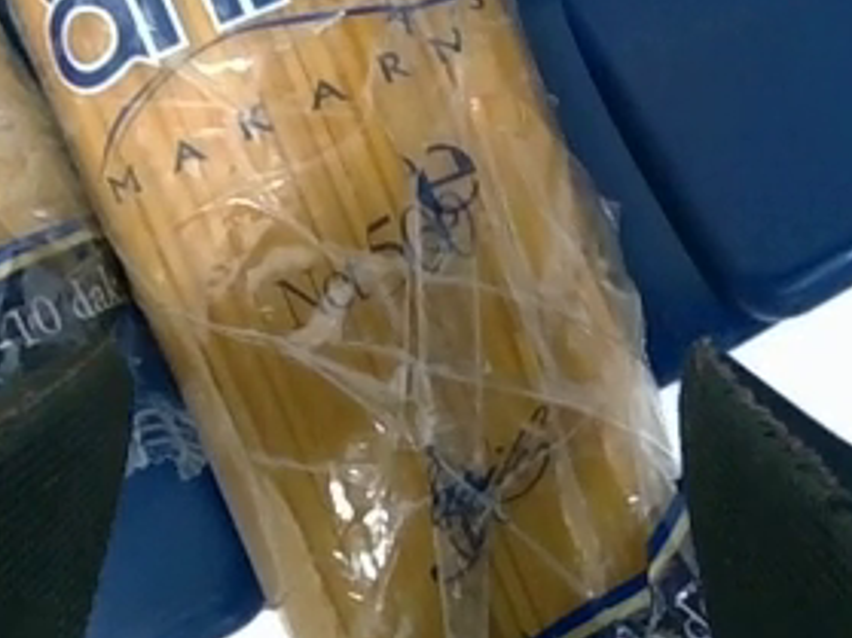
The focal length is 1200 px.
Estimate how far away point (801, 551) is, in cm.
8.8
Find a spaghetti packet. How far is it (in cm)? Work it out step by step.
Pixel: (297, 151)
Edge pixels: (101, 214), (533, 61)
Span in the image = sqrt((533 - 101)**2 + (214 - 61)**2) = 458 px
True span ~ 6.3 cm
Depth = focal length * true span / span in the image = 1200 * 6.3 / 458 = 16.5 cm
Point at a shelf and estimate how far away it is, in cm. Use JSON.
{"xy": [813, 59], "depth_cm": 18.7}
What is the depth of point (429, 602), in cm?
15.6
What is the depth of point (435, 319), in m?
0.16
